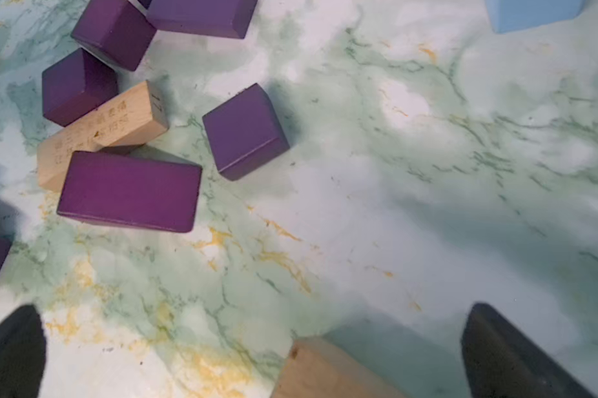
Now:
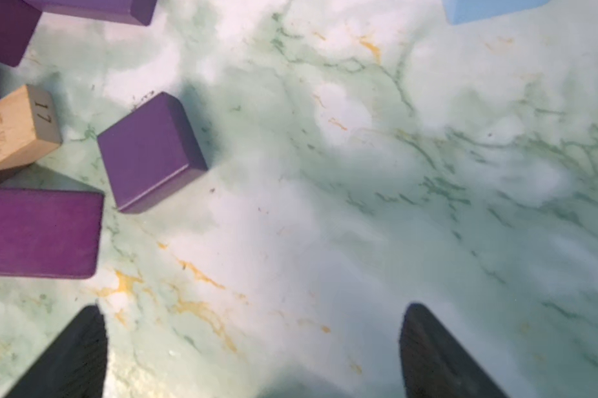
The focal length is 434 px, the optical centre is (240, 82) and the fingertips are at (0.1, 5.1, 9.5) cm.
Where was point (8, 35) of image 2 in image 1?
[133, 44]
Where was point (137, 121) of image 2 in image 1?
[235, 104]
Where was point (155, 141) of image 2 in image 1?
[249, 120]
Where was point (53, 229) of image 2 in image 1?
[162, 190]
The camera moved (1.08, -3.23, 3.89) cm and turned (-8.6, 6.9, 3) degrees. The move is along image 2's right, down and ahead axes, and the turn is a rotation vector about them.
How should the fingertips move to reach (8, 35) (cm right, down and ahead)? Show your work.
Same point in image 1: (133, 44)
Lens distortion: small
Corrected for the turn = (133, 44) rotated by (8.6, -6.9, -3) degrees = (68, -18)
Shift in x = 68 - 8 = 60 px
Pixels from centre = 68 - 240 = -172 px
Depth = (focal length * move right - pixels from centre * move ahead) / shift = (434 * 1.08 - (-172) * 3.89) / 60 = (468.72 - (-669.08)) / 60 = 1137.8 / 60 = 19.0 cm
Right of the camera = (x - centre x) * depth / focal length = (8 - 240) * 19.0 / 434 = -10.2 cm
Down from the camera = (y - centre y) * depth / focal length = (35 - 82) * 19.0 / 434 = -2.1 cm
Offset = (right, down, depth) - fingertips = (-10.2, -2.1, 19.0) - (0.1, 5.1, 9.5) = (-10.3, -7.2, 9.5) cm
Between the fingers? no
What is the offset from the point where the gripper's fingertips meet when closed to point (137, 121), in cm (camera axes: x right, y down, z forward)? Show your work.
Same point in image 1: (235, 104)
Lens distortion: small
Corrected for the turn = (235, 104) rotated by (8.6, -6.9, -3) degrees = (182, 40)
Shift in y = 40 - 121 = -81 px
Pixels from centre = 40 - 82 = -42 px
Depth = (focal length * move down - pixels from centre * move ahead) / shift = (434 * (-3.23) - (-42) * 3.89) / (-81) = (-1401.82 - (-163.38)) / (-81) = -1238.44 / (-81) = 15.3 cm
Right of the camera = (x - centre x) * depth / focal length = (137 - 240) * 15.3 / 434 = -3.6 cm
Down from the camera = (y - centre y) * depth / focal length = (121 - 82) * 15.3 / 434 = 1.4 cm
Offset = (right, down, depth) - fingertips = (-3.6, 1.4, 15.3) - (0.1, 5.1, 9.5) = (-3.7, -3.7, 5.8) cm
Between the fingers? no
